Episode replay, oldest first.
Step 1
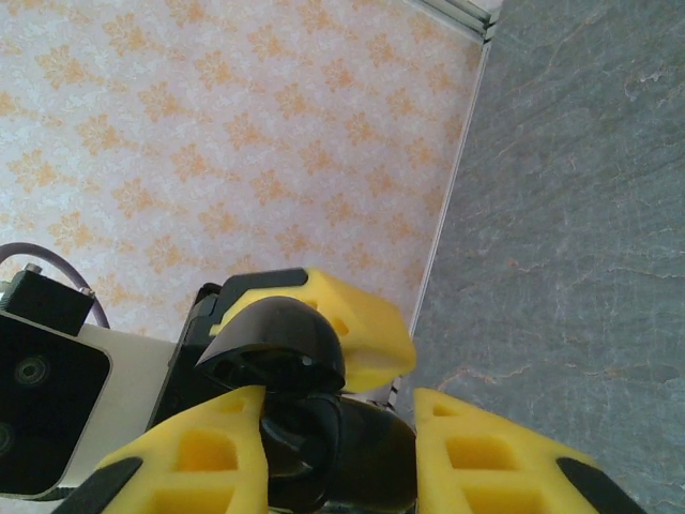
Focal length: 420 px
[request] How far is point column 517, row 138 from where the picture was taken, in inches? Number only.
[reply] 22.9
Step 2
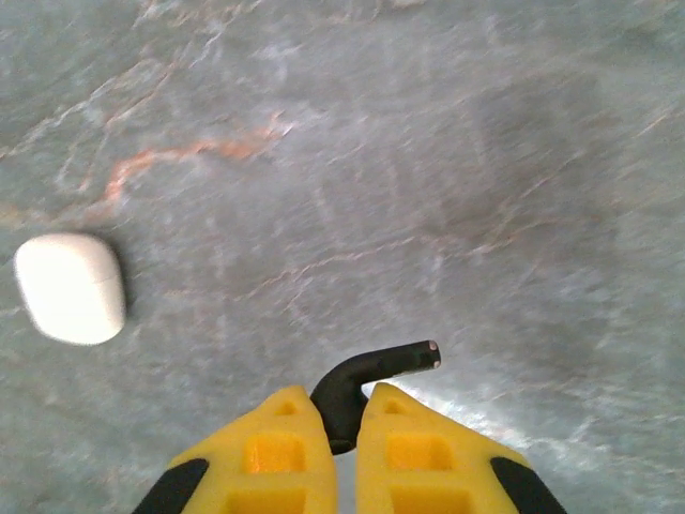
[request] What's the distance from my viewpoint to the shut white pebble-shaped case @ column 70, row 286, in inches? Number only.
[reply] 6.4
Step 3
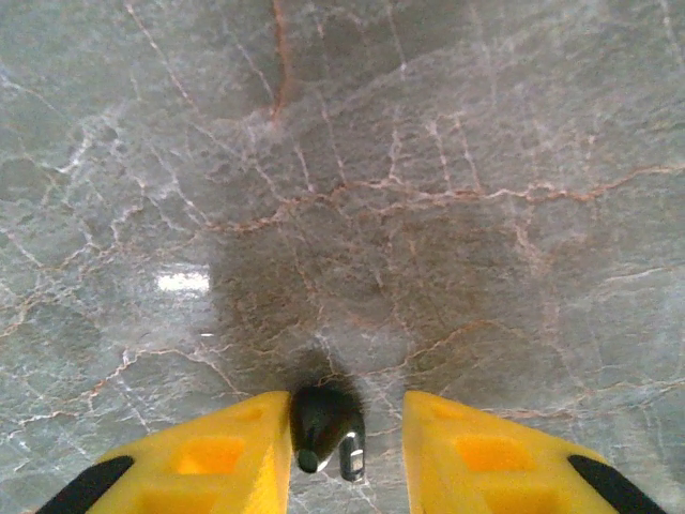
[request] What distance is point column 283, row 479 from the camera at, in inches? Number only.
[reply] 3.2
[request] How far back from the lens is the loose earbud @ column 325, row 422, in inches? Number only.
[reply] 3.4
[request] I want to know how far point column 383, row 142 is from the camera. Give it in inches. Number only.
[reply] 2.6
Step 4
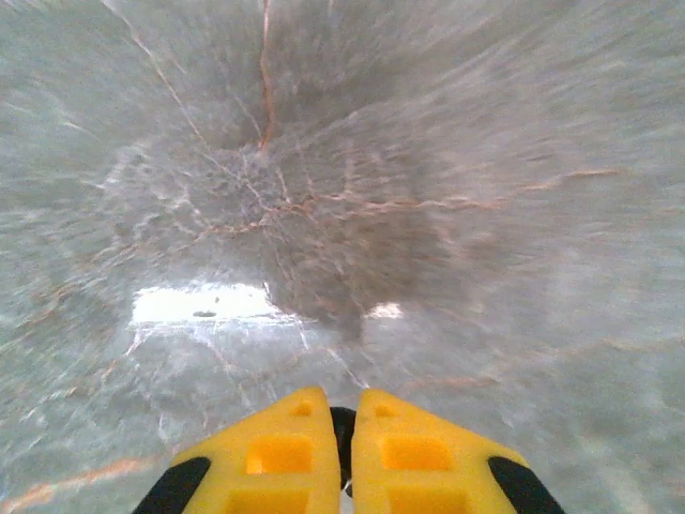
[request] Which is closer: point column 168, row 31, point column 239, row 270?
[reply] point column 168, row 31
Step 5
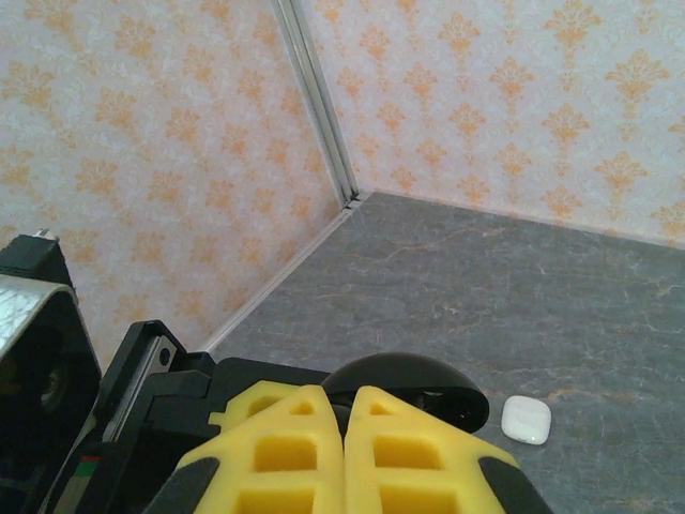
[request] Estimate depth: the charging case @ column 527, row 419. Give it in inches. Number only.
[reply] 16.6
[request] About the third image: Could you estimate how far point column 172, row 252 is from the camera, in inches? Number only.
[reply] 3.0
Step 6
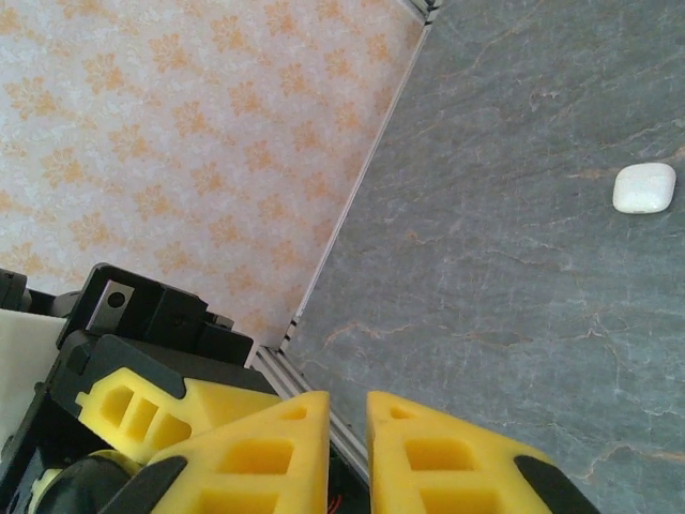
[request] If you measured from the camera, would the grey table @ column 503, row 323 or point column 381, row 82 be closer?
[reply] grey table @ column 503, row 323
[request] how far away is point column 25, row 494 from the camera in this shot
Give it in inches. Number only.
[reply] 5.1
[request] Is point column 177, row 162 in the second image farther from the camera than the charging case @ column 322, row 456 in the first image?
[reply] yes
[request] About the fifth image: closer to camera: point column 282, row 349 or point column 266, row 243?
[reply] point column 282, row 349
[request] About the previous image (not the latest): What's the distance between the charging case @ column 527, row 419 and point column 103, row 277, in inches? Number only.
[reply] 22.4
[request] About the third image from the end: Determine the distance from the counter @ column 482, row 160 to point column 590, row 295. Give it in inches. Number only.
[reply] 2.0
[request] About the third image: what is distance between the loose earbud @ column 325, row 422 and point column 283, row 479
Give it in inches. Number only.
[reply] 0.5
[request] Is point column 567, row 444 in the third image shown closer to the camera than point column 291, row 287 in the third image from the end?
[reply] yes
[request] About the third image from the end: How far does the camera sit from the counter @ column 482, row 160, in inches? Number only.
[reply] 3.7
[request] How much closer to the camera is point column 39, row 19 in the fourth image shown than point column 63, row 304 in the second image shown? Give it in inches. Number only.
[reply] 3.5
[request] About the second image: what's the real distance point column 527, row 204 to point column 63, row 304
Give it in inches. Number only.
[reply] 6.9
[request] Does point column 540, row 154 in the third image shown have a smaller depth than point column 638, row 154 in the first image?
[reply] yes
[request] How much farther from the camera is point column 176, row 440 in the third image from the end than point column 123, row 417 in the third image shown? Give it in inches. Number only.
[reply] 1.1
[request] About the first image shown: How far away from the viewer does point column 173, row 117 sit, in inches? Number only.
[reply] 24.0
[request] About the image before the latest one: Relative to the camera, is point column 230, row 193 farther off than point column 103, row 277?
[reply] yes
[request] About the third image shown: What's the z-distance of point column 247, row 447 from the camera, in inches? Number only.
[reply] 2.6
